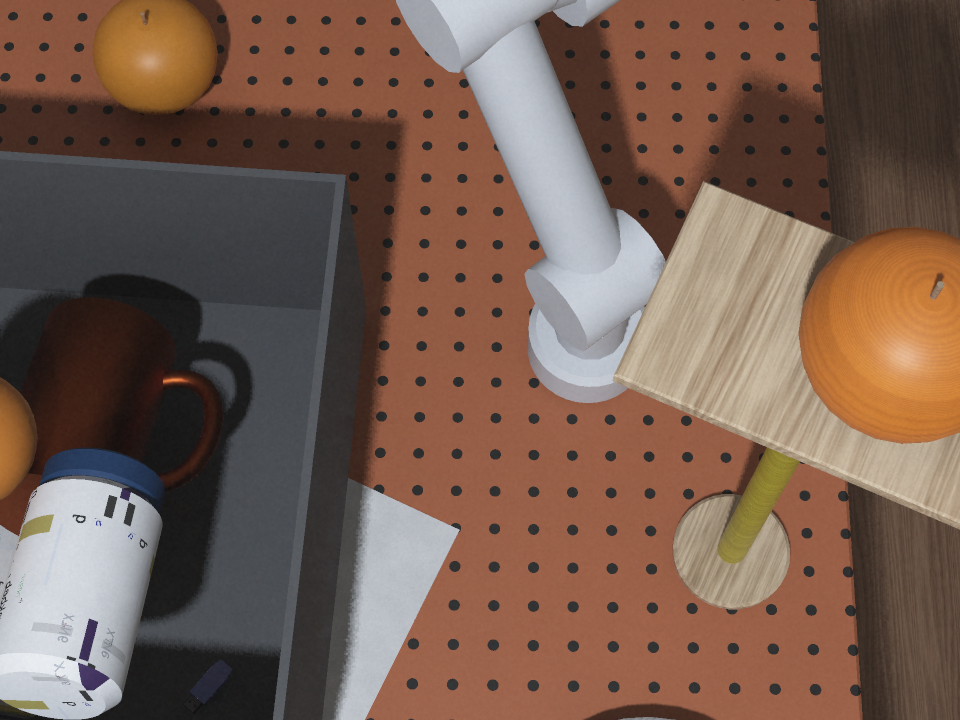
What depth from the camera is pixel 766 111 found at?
3.470ft

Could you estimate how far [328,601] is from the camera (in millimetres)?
915

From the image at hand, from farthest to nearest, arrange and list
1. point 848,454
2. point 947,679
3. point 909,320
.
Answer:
point 947,679
point 848,454
point 909,320

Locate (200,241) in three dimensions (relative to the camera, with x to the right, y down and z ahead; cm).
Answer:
(-14.9, -6.3, 92.8)

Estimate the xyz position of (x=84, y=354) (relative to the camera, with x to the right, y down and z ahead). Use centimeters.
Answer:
(-20.2, -0.3, 88.8)

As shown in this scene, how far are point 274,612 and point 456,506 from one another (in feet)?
0.380

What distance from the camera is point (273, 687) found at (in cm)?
92.9

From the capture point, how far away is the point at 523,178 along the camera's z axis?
0.847 meters

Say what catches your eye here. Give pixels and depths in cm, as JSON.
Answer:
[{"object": "plug", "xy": [208, 686], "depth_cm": 92.3}, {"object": "mug", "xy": [106, 391], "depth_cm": 88.0}]

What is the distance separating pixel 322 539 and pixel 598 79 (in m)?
0.363

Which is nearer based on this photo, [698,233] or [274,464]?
[698,233]

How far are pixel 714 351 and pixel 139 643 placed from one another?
41.3 centimetres

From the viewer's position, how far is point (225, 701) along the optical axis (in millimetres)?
926

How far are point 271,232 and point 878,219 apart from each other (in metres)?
1.036

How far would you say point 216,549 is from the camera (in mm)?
956

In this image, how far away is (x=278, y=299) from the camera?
99.6 cm

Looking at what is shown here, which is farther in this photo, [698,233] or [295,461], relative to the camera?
[295,461]

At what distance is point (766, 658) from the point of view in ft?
3.078
